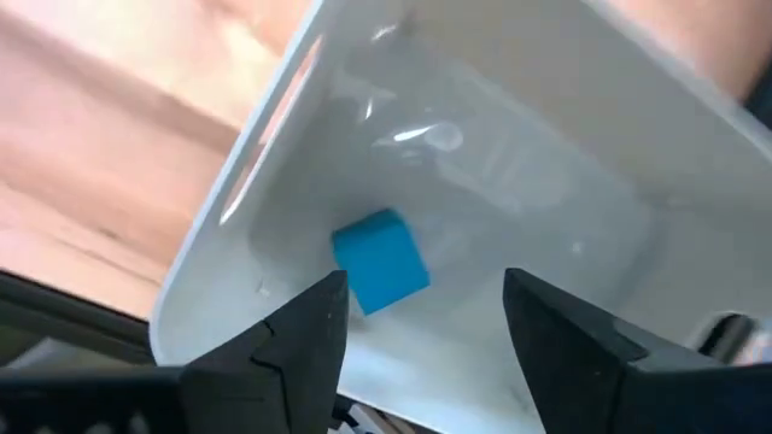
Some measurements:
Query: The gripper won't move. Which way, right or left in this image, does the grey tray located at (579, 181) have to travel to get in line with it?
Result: Left
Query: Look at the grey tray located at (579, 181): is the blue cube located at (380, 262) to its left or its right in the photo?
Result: Left
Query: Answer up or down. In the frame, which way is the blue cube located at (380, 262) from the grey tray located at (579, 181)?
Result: Down
